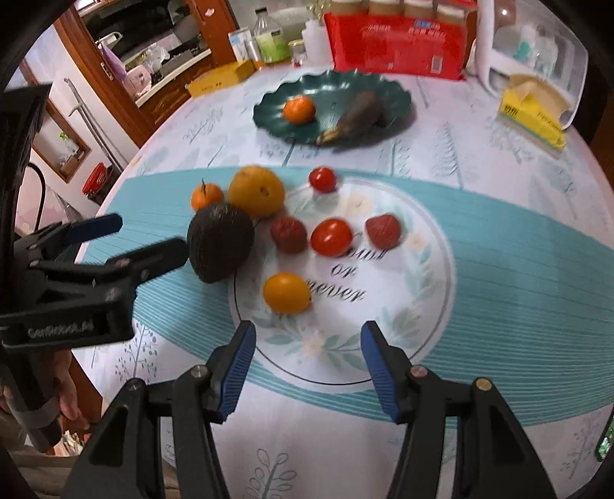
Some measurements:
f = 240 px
<question>So how far away from us is the spot at pixel (400, 240) in this picture? In centimetres, please.</question>
<answer>19.8 cm</answer>
<question>how far away is the small yellow fruit at (285, 291) from the camera in this shot
In centimetres, please.</question>
<answer>17.0 cm</answer>
<question>Tell me which of the green plate at (394, 96) and the dark avocado at (221, 241) sits nearer to the lens.</question>
<answer>the dark avocado</answer>
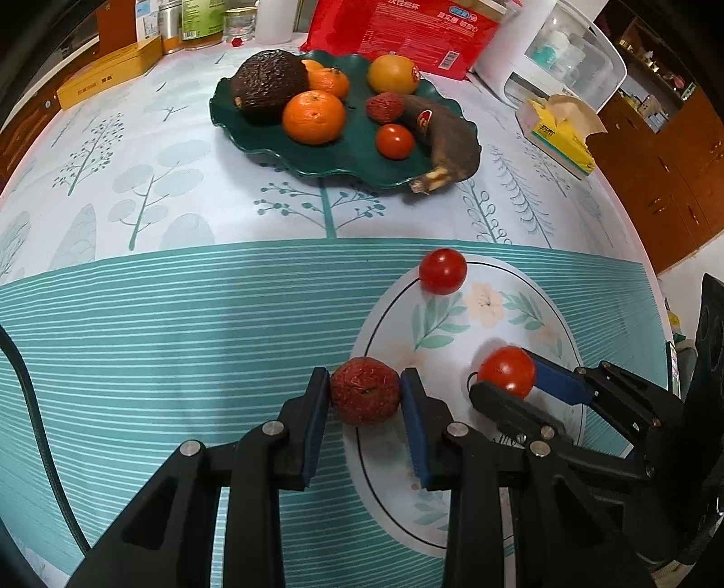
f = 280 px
<question>So how far away from us is the green plate at (358, 158) in this picture? In centimetres, please.</question>
<answer>18.4 cm</answer>
<question>how far away is the spot at pixel (512, 318) from the camera in this shot
In centimetres, please.</question>
<answer>17.4 cm</answer>
<question>Tell me which of the spot at pixel (488, 395) and the spot at pixel (412, 132) sits nearer to the lens.</question>
<answer>the spot at pixel (488, 395)</answer>
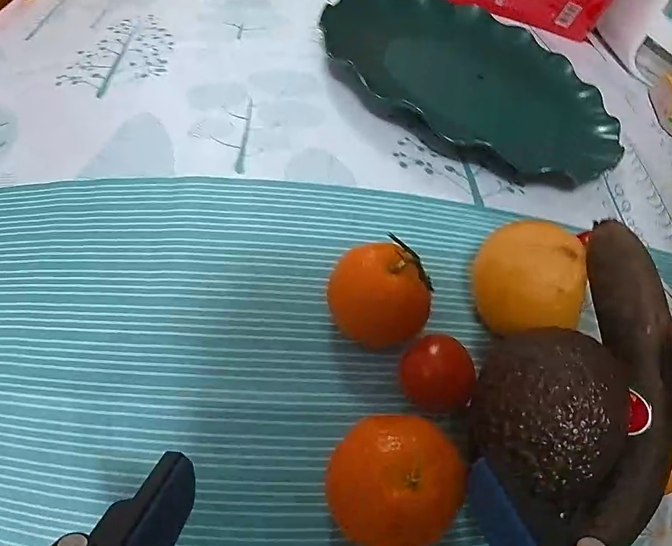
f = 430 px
<question>So how far away from us is the teal striped mat at (51, 363) in this picture? In centimetres, please.</question>
<answer>14.3 cm</answer>
<question>how far away is the small tomato at (436, 371) from the camera in this shot
In centimetres, please.</question>
<answer>14.6 cm</answer>
<question>Tell me which of the spot at pixel (26, 278) and the brown overripe banana at (637, 377) sits nearer to the lens.</question>
<answer>the brown overripe banana at (637, 377)</answer>
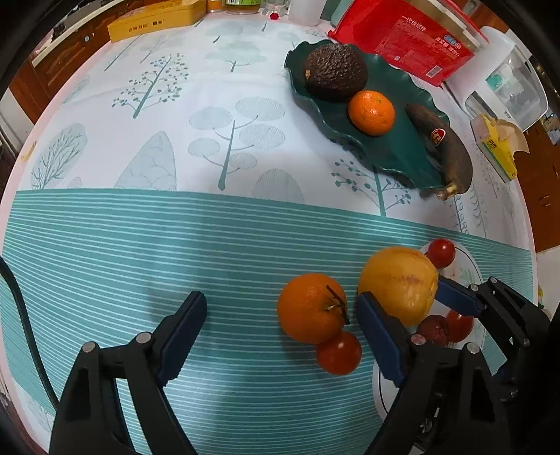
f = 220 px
<question>So how far away from us is the round table at (104, 147) in this picture? In centimetres, please.</question>
<answer>13.2 cm</answer>
<question>how far away is the tomato at (338, 352) from the camera in this shot
In centimetres, please.</question>
<answer>10.7 cm</answer>
<question>Tell me which of the spot at pixel (386, 333) and the spot at pixel (248, 260) sits nearer to the lens.</question>
<answer>the spot at pixel (386, 333)</answer>
